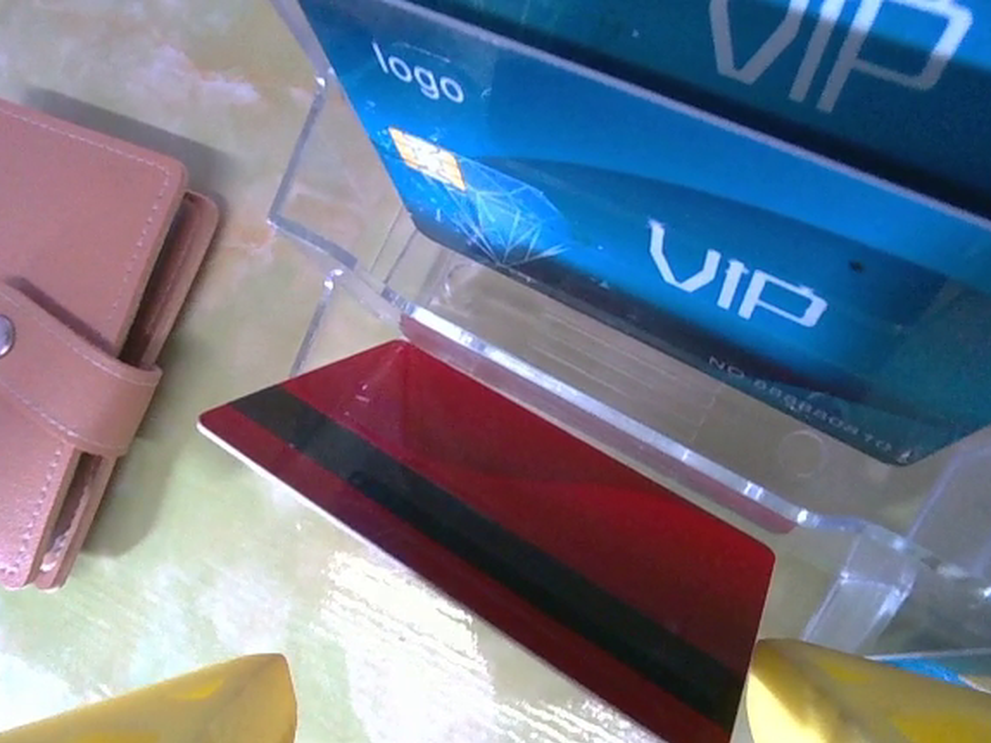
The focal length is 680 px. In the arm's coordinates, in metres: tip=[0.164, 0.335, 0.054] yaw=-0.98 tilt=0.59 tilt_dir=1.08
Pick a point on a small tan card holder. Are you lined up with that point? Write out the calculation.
Small tan card holder: at (82, 234)
Going straight down, the gripper lands at: (583, 616)
Error right in the image: about -0.109 m
Error up in the image: about 0.085 m
Image right, in the arm's axes = (cos(yaw), sin(yaw)) = (cos(-0.98), sin(-0.98)) = (0.557, -0.830)
Image up, in the arm's axes = (-sin(yaw), cos(yaw)) = (0.830, 0.557)
Move = error right * image right + error up * image up = -0.109 * (0.557, -0.830) + 0.085 * (0.830, 0.557) = (0.010, 0.138) m
New position = tip + move = (0.164, 0.335) + (0.010, 0.138) = (0.174, 0.473) m
Distance to move = sqrt(0.010^2 + 0.138^2) = 0.138 m
Lined up (within 0.02 m)? 0.138 >= 0.02, so no
